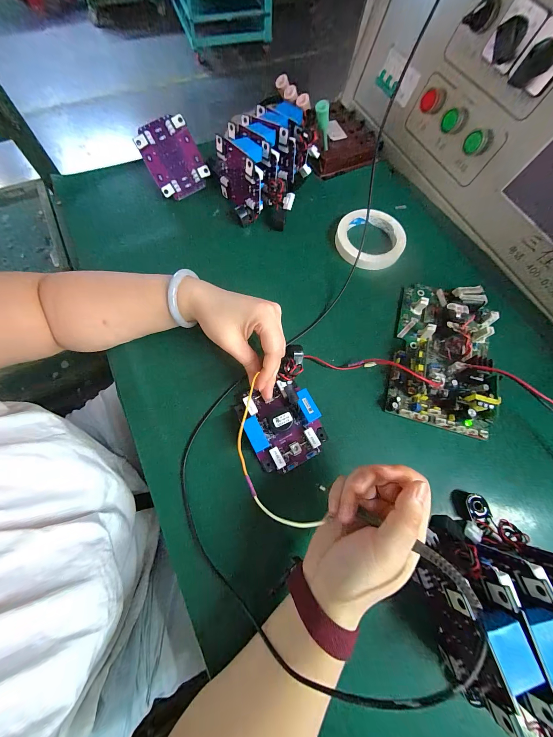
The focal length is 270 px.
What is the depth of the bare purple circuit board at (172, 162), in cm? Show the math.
Edges: (153, 120), (191, 195)
Real size: about 12.9 cm
Size in pixels = sqrt((191 - 153)^2 + (195 - 120)^2) = 84 px
Distance from the camera = focal length * real size / size in pixels = 270 * 12.9 / 84 = 41.5 cm
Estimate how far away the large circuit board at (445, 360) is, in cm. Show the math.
Edges: (470, 285), (470, 438)
Real size: about 19.2 cm
Size in pixels = 438 - 285 = 153 px
Distance from the camera = focal length * real size / size in pixels = 270 * 19.2 / 153 = 33.9 cm
